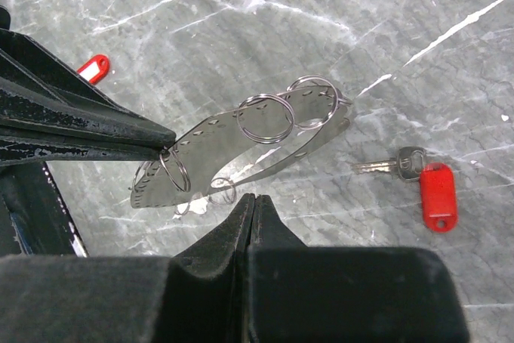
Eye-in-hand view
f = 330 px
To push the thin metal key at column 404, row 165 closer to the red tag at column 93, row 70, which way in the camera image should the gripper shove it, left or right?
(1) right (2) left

2

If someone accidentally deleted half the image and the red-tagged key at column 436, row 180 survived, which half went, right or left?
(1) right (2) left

2

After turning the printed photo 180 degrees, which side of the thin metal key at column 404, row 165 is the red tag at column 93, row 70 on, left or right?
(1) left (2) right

2

